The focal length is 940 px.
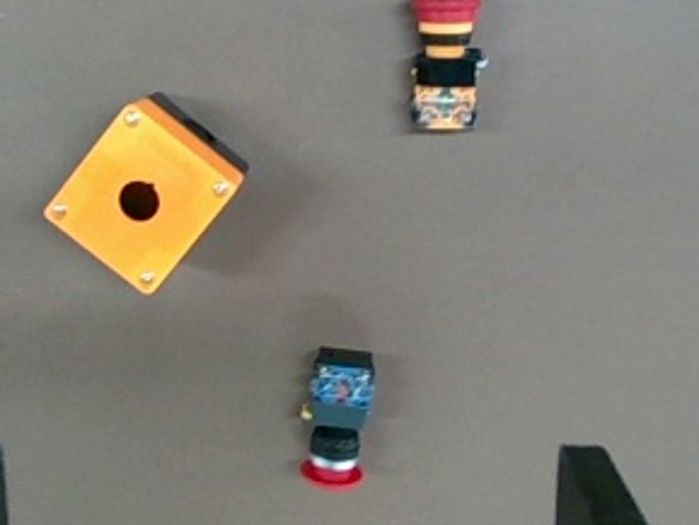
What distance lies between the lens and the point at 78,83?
53.8 cm

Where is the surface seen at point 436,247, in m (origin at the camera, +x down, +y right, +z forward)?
(-0.010, 0.052, 0.561)

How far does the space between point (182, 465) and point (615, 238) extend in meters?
0.30

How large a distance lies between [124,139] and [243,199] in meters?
0.09

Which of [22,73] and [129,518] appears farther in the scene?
[129,518]

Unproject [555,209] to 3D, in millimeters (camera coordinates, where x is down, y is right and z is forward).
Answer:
(-32, 121, 552)

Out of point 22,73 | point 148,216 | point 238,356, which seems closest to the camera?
point 148,216

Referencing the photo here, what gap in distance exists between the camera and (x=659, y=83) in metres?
0.53

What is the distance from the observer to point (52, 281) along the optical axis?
57.3 centimetres

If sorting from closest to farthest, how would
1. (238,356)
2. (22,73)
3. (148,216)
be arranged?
(148,216) < (22,73) < (238,356)

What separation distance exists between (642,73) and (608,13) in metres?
0.04

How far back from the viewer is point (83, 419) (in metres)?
0.60

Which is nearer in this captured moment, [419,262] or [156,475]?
[419,262]

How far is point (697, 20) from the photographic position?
0.52m

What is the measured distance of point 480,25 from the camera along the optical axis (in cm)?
52.2

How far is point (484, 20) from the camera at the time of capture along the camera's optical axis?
52.2 centimetres

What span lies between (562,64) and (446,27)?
78mm

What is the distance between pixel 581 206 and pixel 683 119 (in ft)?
0.25

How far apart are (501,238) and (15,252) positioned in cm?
29.2

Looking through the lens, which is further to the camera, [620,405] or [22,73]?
[620,405]

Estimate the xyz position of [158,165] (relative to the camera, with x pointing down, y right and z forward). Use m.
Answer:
(-0.051, -0.099, 0.487)

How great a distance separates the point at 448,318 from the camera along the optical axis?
1.881ft

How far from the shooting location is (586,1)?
517 millimetres
